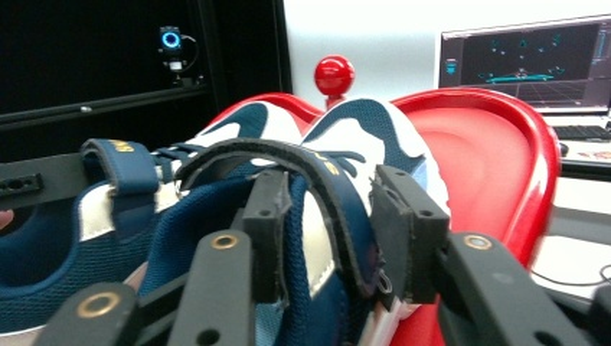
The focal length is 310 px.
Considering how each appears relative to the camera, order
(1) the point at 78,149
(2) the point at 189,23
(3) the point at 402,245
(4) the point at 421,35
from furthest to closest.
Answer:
(4) the point at 421,35 > (2) the point at 189,23 > (1) the point at 78,149 > (3) the point at 402,245

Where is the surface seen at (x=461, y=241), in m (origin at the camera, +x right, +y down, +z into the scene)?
(0.035, 0.015, 0.070)

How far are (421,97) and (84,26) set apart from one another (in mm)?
1120

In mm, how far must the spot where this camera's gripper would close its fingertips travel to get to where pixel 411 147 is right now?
66

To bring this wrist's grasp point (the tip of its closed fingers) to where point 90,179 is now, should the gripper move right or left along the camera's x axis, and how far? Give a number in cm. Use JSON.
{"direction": "left", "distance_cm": 12.7}

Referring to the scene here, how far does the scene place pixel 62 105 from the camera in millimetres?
935

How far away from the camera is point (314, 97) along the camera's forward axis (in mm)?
1677

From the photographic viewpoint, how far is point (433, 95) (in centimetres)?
22.5

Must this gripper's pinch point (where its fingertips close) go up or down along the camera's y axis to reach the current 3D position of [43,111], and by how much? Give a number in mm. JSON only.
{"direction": "up", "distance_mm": 177}

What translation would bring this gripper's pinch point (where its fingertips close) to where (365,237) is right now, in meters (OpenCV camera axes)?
(0.009, 0.012, -0.022)

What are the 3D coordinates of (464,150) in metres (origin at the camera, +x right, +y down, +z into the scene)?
(0.099, -0.013, 0.194)

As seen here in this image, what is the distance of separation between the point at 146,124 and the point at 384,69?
3.471ft

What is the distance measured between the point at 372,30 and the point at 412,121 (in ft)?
4.489

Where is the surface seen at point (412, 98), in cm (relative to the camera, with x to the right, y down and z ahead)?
(8.1, -5.5, 23.3)

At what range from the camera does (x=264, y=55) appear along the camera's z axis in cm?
134.3

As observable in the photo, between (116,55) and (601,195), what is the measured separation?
6.870ft

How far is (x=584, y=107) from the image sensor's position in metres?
1.226

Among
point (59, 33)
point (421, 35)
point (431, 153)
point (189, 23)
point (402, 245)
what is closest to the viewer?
point (402, 245)

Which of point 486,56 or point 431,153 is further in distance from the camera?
point 486,56

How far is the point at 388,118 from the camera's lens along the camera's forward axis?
0.168m

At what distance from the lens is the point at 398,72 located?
1452 millimetres

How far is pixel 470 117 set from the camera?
206 mm

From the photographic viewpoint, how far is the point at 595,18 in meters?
1.119

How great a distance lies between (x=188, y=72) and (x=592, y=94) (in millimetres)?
1583

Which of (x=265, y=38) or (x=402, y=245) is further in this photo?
(x=265, y=38)

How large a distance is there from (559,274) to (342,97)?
1.817 m

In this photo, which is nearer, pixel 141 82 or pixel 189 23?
pixel 141 82
